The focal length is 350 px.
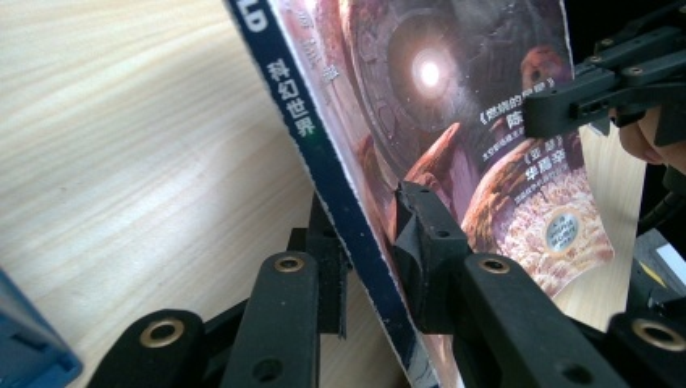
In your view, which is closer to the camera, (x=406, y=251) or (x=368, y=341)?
(x=406, y=251)

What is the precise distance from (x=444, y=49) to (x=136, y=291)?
0.571 ft

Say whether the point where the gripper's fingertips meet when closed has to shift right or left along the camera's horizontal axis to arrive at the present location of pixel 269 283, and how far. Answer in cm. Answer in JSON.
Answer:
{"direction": "left", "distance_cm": 2.3}

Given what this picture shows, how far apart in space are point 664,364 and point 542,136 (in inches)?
5.76

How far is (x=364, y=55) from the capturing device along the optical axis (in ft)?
0.444

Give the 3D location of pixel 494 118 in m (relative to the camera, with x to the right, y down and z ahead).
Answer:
(0.074, -0.037, 0.171)

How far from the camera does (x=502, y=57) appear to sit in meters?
0.167

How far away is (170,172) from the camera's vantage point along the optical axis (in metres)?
0.194

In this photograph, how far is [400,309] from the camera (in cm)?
7.8

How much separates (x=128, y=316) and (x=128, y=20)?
0.703 ft

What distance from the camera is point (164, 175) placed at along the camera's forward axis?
192 millimetres

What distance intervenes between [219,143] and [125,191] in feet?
0.194

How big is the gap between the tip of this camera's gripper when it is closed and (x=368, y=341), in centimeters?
8.8

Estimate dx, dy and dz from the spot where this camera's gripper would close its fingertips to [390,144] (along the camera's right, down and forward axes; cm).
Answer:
(1.0, -2.7, 2.7)

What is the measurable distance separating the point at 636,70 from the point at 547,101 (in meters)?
0.048

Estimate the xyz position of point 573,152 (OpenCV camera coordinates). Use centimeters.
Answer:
(12.9, -2.3, 19.4)

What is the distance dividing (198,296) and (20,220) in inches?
3.39

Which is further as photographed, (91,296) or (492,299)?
(91,296)

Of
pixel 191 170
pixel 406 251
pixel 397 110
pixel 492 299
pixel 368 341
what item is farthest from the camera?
pixel 191 170

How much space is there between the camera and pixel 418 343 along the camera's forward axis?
0.087 metres

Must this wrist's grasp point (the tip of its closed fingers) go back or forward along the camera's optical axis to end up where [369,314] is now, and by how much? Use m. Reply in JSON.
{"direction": "forward", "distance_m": 0.068}

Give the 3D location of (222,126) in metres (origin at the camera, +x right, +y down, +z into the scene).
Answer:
(-0.077, -0.043, 0.223)

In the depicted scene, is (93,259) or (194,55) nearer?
(93,259)

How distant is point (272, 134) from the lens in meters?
0.233

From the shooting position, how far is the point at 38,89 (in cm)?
19.7

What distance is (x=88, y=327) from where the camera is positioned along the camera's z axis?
0.142 metres

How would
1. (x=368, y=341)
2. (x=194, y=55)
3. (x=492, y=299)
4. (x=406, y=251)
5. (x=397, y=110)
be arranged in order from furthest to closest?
(x=194, y=55) > (x=368, y=341) > (x=397, y=110) > (x=406, y=251) > (x=492, y=299)
